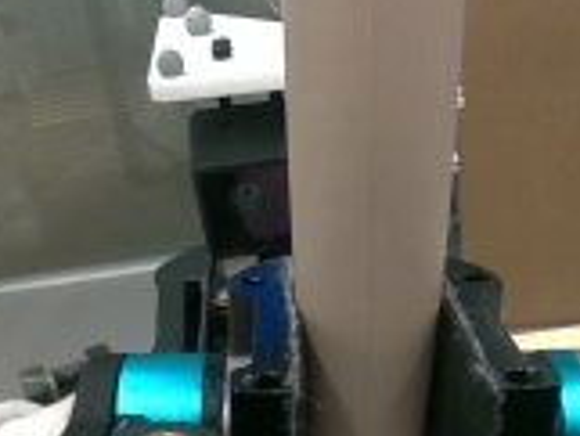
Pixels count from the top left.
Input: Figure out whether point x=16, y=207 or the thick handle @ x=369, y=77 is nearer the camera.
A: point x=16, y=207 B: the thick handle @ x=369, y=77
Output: B: the thick handle @ x=369, y=77
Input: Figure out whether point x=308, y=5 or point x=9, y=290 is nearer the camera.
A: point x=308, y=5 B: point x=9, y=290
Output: A: point x=308, y=5
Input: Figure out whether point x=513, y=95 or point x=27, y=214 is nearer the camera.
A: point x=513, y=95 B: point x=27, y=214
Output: A: point x=513, y=95
